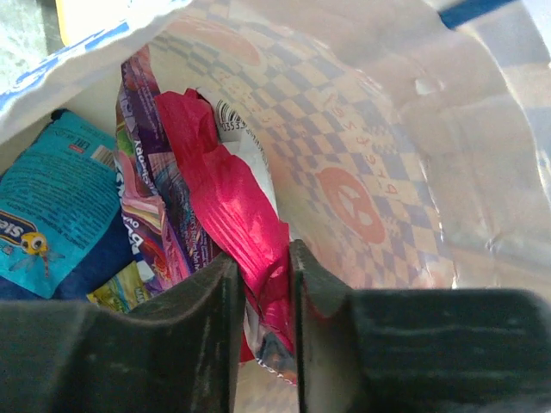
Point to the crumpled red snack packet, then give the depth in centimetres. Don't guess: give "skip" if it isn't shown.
(224,189), 12.8 cm
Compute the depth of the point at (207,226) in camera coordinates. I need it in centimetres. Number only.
12.4
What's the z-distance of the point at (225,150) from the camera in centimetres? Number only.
14.1
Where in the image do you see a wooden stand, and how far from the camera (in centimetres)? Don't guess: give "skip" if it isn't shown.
skip
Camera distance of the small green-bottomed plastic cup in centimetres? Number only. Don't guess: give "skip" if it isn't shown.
skip
